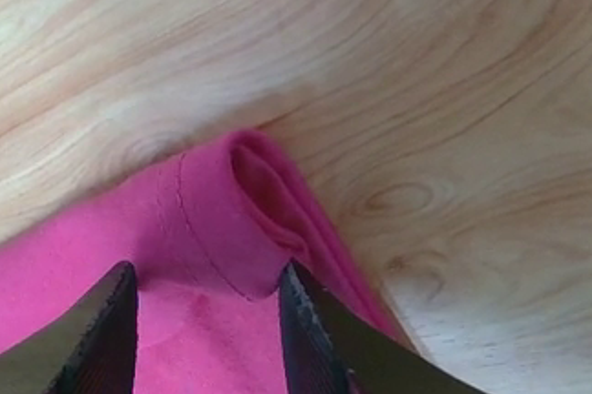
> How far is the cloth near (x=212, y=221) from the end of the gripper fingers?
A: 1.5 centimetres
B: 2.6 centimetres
A: 1.5 centimetres
